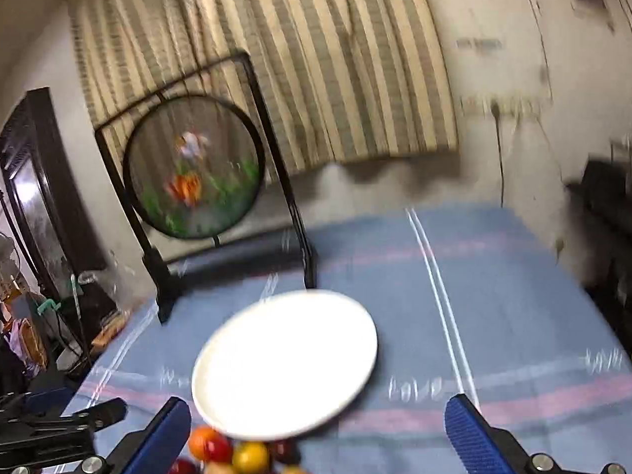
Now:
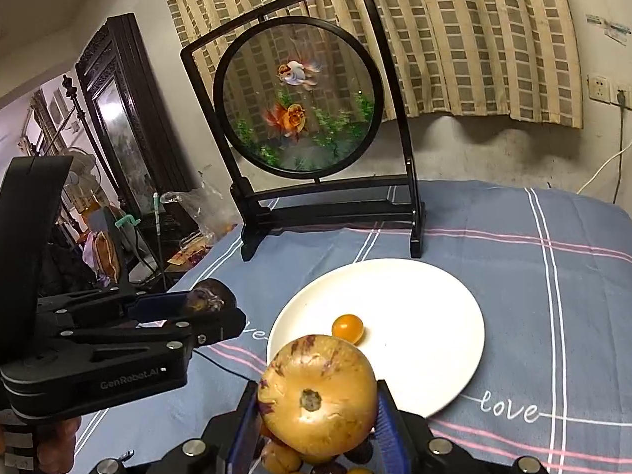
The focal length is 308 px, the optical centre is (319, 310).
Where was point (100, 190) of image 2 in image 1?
[20, 276]
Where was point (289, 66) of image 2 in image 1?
[185, 138]
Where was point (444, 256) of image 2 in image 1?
[336, 283]
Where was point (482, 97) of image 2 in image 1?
[362, 139]
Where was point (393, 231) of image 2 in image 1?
[289, 273]
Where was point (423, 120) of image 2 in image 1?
[310, 172]
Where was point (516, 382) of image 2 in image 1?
[417, 366]
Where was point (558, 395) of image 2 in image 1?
[460, 365]
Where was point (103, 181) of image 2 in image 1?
[22, 265]
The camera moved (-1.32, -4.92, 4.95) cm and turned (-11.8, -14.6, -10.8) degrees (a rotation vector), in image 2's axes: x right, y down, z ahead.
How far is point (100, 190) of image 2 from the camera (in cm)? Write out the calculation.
Same point in image 1: (20, 276)
Lens distortion: too large to triangulate
Depth by eye ≈ 169.0 cm
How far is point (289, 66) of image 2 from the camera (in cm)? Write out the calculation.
Same point in image 1: (185, 138)
Lens distortion: too large to triangulate
Depth by eye ≈ 36.4 cm
